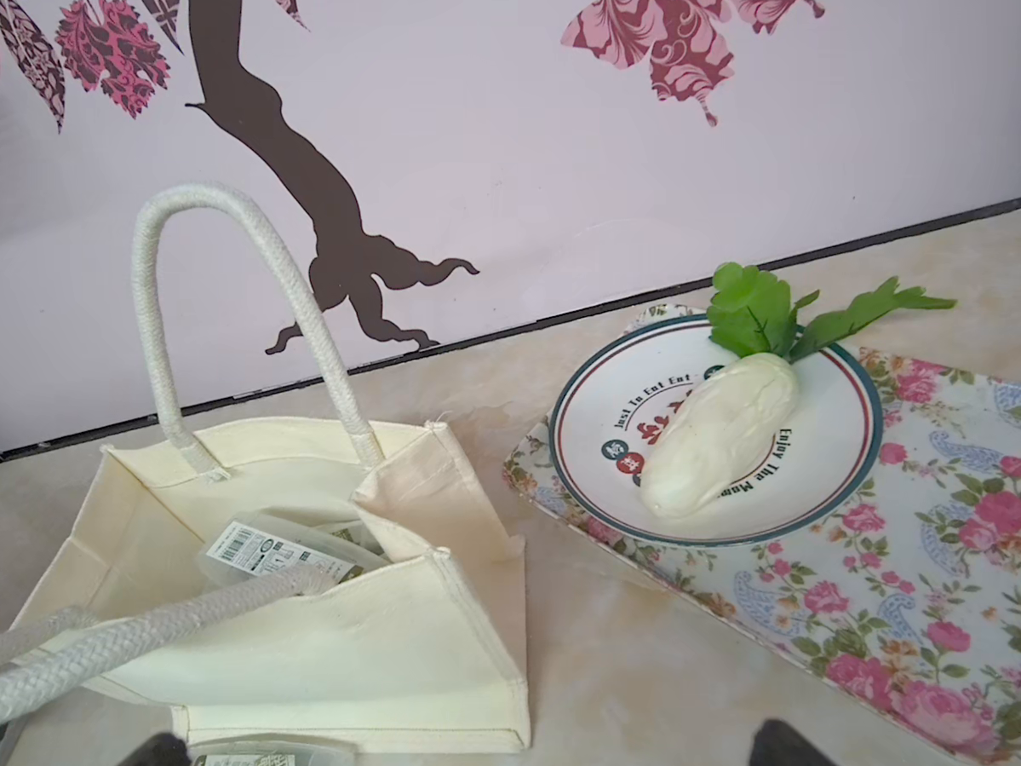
If this photo were printed as a transparency, would the white radish appear on the left or right when viewed face-up?
Right
If you stood where the camera is, facing the same way, which way, right or left, would you turn your head to look straight at the floral tray at (930, 596)?
Right
With the camera turning rightward, would whatever is at the centre of the current view leave the shot later or earlier than the floral tray at (930, 596)?
Earlier
